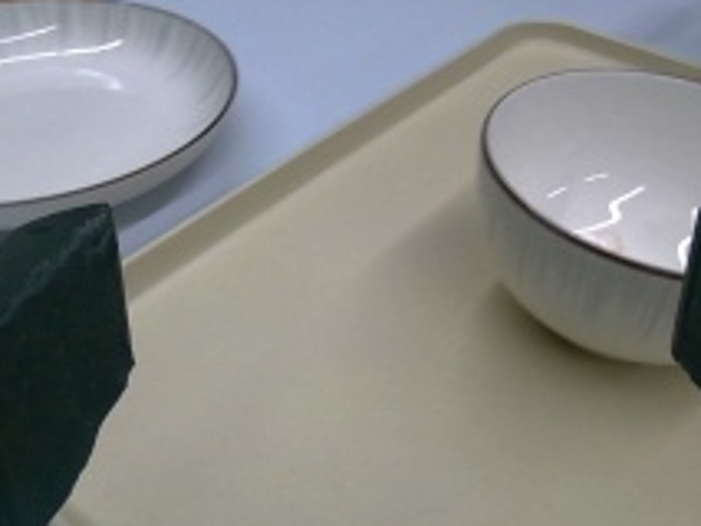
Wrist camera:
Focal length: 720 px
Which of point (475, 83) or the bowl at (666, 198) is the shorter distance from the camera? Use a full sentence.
Depth-wise, of point (475, 83) and the bowl at (666, 198), the nearer is the bowl at (666, 198).
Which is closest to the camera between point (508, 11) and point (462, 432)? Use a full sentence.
Between point (508, 11) and point (462, 432), the one more in the foreground is point (462, 432).
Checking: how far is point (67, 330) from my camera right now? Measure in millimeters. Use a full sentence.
Point (67, 330) sits 82 mm from the camera.
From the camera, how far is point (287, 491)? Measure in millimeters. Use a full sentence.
The camera's distance to point (287, 491) comes out to 199 mm.
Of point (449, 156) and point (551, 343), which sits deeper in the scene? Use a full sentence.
Between point (449, 156) and point (551, 343), the greater distance from the camera belongs to point (449, 156).
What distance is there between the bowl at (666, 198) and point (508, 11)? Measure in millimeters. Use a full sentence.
The distance of the bowl at (666, 198) from point (508, 11) is about 271 mm.
